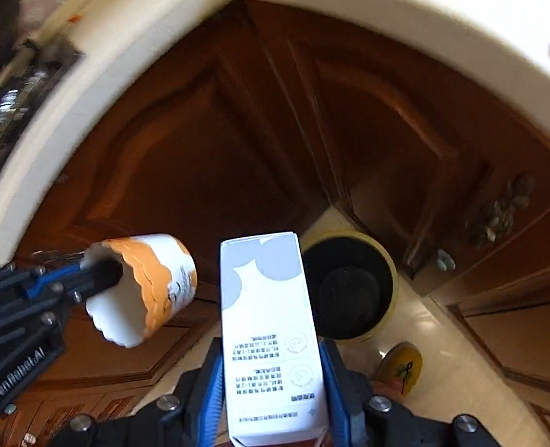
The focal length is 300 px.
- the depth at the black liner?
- 0.770 meters
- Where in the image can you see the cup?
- (144, 289)
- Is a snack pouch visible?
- no
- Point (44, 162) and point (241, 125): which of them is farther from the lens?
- point (241, 125)
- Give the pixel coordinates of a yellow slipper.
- (403, 364)
